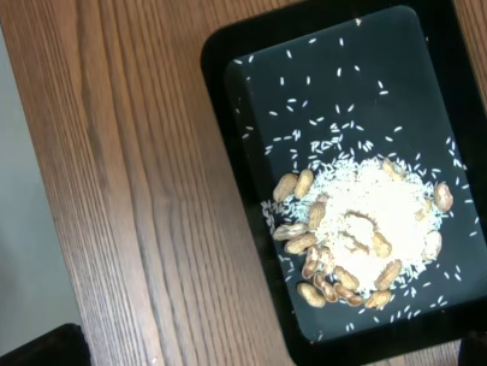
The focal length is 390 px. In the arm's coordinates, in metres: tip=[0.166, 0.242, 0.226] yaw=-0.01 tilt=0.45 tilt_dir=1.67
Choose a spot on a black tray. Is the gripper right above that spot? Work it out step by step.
Black tray: at (408, 18)
Where the gripper would land: (286, 245)
Gap right in the picture ≈ 0.096 m
Gap up in the picture ≈ 0.186 m
Picture right, in the arm's axes = (cos(yaw), sin(yaw)) = (cos(-0.01), sin(-0.01)) = (1.000, -0.010)
Picture up, in the arm's axes = (-sin(yaw), cos(yaw)) = (0.010, 1.000)
Move = gap right · picture right + gap up · picture up = 0.096 · (1.000, -0.010) + 0.186 · (0.010, 1.000) = (0.098, 0.185) m
Goal = tip + move = (0.166, 0.242) + (0.098, 0.185) = (0.264, 0.427) m
Length of the move = √(0.098² + 0.185²) = 0.209 m
Lined up (within 0.02 m)? 0.209 ≥ 0.02, so no
